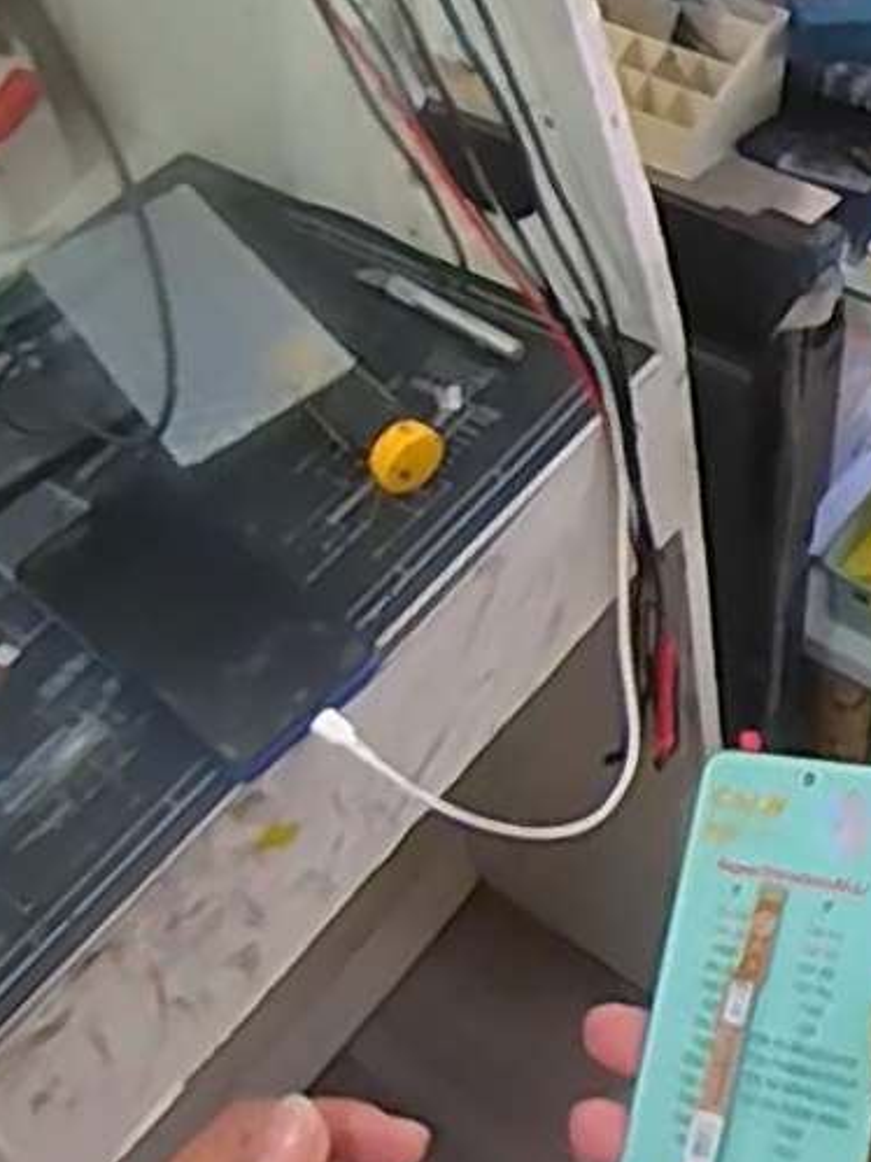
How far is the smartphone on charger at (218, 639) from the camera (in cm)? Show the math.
Opposite edges: (74, 520), (313, 726)
Actual size ≈ 12.8 cm
Size in pixels = sqrt((313 - 74)^2 + (726 - 520)^2) = 316 px
Focal length ≈ 1520 px
Distance = focal length * actual size / size in pixels = 1520 * 12.8 / 316 = 61.6 cm
